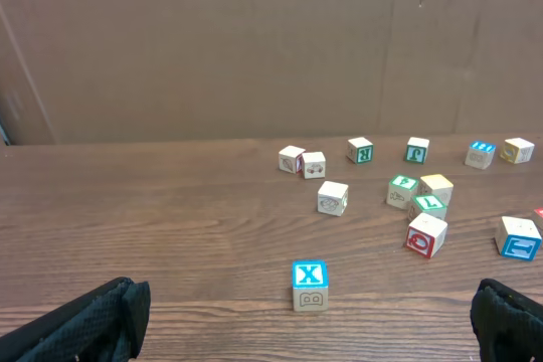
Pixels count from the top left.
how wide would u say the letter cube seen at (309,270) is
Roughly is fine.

29 mm.

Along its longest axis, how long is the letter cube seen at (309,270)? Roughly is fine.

42 mm.

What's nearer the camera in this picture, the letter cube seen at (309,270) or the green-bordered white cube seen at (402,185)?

The letter cube.

